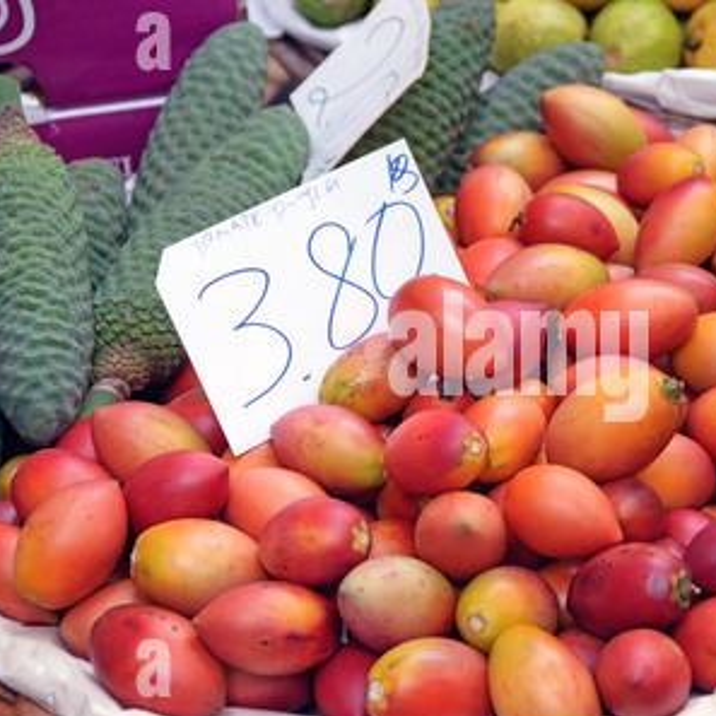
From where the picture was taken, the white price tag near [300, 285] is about 74.2 centimetres away.
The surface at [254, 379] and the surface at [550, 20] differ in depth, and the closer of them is the surface at [254, 379].
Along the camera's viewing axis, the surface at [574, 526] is 63.9 centimetres out.
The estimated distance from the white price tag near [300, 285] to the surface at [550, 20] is 35.0 centimetres.
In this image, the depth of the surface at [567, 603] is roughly 64.3 centimetres.
